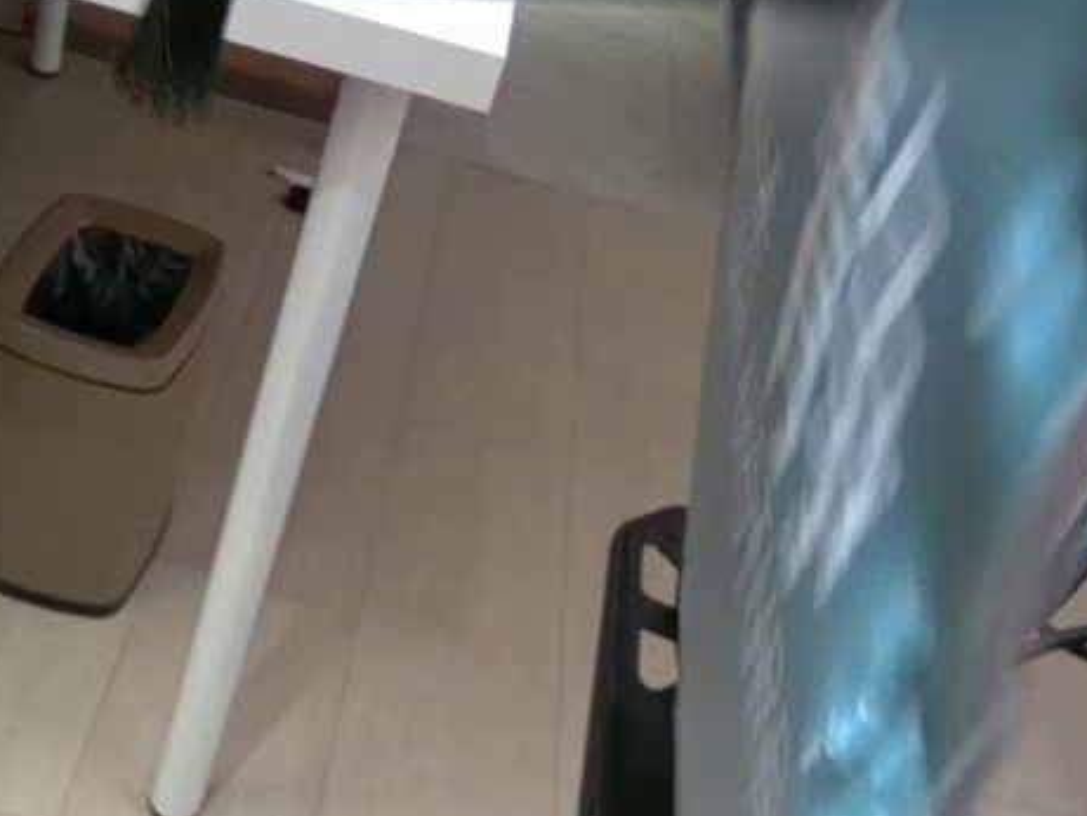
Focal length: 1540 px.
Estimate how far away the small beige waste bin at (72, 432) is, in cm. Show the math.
Physical size ≈ 35.2 cm
Edge pixels: (37, 601), (121, 204)
Apparent size = √((121 - 37)² + (601 - 204)²) = 406 px
Depth = focal length × physical size / apparent size = 1540 × 35.2 / 406 = 133.5 cm
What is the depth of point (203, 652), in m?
1.092
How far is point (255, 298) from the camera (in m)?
1.788
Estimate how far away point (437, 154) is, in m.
2.175
